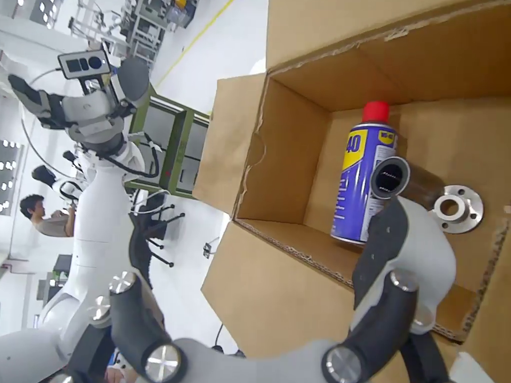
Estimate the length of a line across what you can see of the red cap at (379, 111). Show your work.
Physical span: about 3.6 cm
Endpoints: (363, 111), (389, 112)
Span in pixels = sqrt((389 - 363)^2 + (112 - 111)^2) = 26 px
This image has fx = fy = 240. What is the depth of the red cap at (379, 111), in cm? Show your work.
Depth = focal length * physical span / span in pixels = 240 * 3.6 / 26 = 33.2 cm
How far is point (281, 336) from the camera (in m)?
0.23
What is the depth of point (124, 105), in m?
0.30
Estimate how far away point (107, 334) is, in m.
0.07
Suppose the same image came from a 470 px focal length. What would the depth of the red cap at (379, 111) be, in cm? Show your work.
Depth = focal length * physical span / span in pixels = 470 * 3.6 / 26 = 65.1 cm
